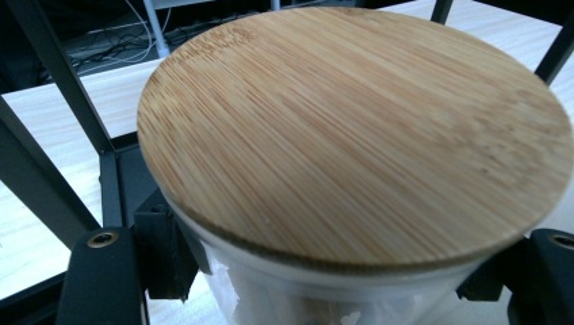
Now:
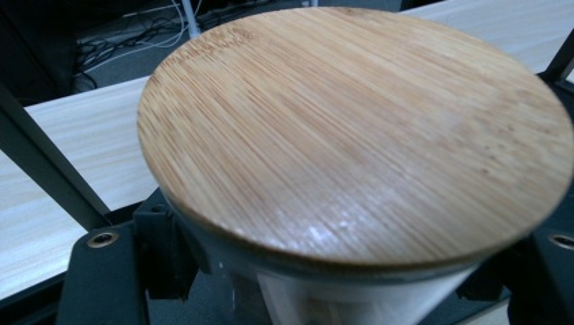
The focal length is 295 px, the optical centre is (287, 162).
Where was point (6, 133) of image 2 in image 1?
[60, 66]
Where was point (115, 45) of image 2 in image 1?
[81, 60]
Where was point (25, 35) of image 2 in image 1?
out of view
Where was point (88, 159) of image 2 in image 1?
hidden
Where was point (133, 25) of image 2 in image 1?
[99, 41]
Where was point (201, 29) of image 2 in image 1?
[168, 45]
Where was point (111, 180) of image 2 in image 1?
hidden
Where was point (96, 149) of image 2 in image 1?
hidden
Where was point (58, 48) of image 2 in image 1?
[21, 62]
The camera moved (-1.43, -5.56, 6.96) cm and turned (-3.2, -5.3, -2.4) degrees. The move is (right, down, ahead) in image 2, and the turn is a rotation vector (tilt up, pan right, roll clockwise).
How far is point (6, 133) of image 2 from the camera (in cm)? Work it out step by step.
Match in image 1: (60, 66)
Lens distortion: small
With the camera's turn undone = (60, 66) rotated by (3.2, 5.3, 2.4) degrees = (101, 46)
Parallax in x = 101 - 6 = 95 px
Pixels from centre = 101 - 287 = -186 px
Depth = (focal length * move right - pixels from centre * move ahead) / parallax = (295 * (-1.43) - (-186) * 6.96) / 95 = (-421.85 - (-1294.56)) / 95 = 872.71 / 95 = 9.2 cm
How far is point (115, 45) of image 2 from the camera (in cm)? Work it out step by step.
Match in image 1: (81, 60)
Lens distortion: small
With the camera's turn undone = (81, 60) rotated by (3.2, 5.3, 2.4) degrees = (120, 40)
Parallax in x = 120 - 115 = 5 px, too small to triangulate
Depth ≈ 170.8 cm
